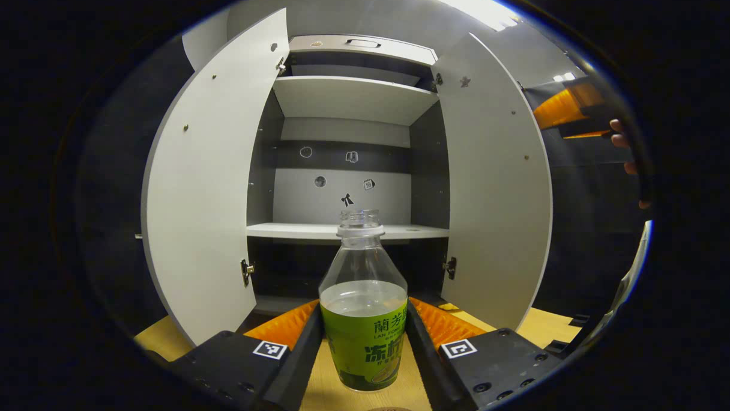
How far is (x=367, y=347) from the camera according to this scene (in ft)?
0.300

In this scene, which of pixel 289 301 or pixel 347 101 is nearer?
pixel 289 301

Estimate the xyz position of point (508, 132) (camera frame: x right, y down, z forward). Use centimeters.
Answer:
(25.5, -15.0, 24.8)

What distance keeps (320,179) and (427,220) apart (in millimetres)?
384

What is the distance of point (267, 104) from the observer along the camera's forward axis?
39.8 centimetres

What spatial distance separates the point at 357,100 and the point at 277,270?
0.683 metres

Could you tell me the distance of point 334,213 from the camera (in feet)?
2.133

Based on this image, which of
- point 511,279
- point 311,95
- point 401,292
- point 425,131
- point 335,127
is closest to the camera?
point 401,292

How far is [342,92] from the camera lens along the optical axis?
1.586 ft

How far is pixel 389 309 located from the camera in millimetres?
97

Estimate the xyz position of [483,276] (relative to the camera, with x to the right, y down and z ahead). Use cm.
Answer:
(23.3, 15.4, 30.0)

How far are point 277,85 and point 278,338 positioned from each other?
0.610 meters

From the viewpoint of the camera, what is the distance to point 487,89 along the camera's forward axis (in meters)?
0.265

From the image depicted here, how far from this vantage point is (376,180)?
682 mm

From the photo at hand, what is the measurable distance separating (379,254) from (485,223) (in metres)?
0.299

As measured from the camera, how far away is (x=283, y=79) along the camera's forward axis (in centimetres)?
38.4

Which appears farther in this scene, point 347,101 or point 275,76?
point 347,101

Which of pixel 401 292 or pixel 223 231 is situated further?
pixel 223 231

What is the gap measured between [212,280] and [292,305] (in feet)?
0.770

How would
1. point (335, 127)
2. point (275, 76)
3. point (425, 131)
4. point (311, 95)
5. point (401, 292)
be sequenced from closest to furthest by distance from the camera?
point (401, 292)
point (275, 76)
point (311, 95)
point (425, 131)
point (335, 127)

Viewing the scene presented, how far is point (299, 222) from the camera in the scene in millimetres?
624

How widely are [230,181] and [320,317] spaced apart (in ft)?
0.916

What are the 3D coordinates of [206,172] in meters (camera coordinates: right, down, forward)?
(-0.207, -0.052, 0.185)
